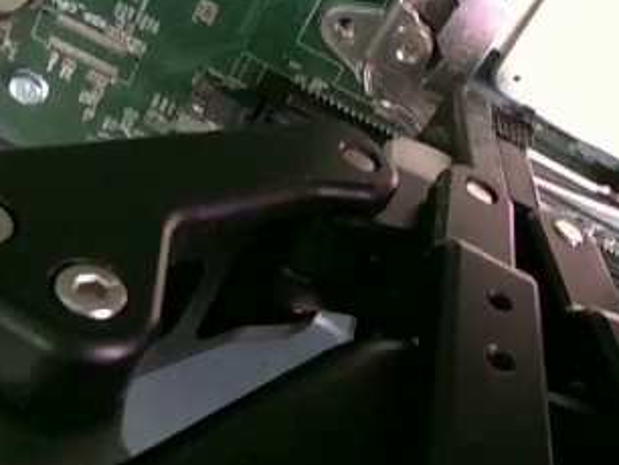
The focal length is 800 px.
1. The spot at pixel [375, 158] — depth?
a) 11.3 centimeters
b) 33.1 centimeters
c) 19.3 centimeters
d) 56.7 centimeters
a) 11.3 centimeters
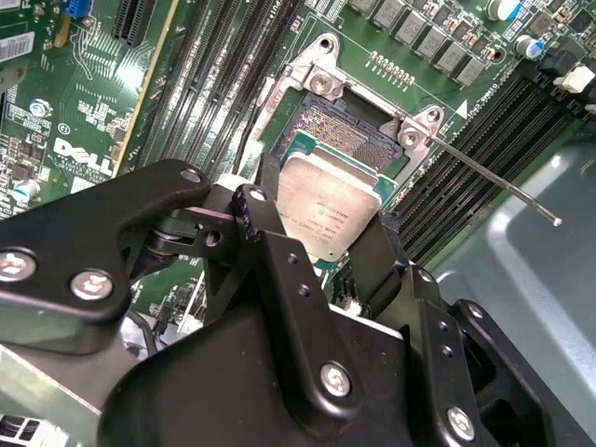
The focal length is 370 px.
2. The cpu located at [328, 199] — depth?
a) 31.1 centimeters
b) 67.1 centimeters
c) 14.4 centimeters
c) 14.4 centimeters
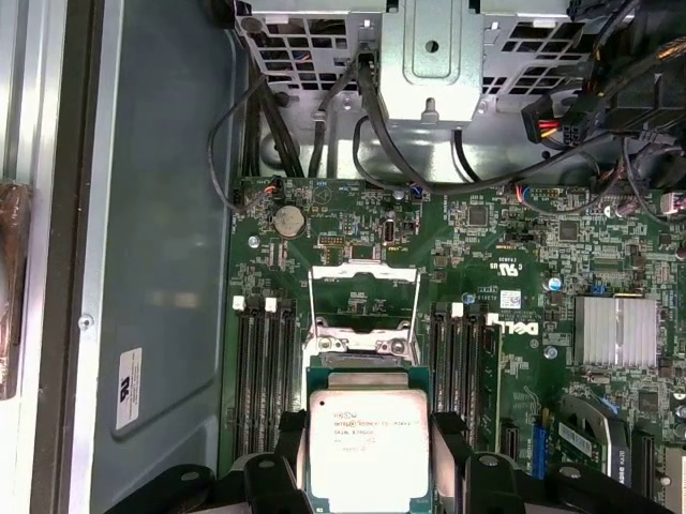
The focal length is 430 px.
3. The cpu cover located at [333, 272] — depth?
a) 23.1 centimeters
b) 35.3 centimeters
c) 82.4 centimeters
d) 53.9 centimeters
a) 23.1 centimeters
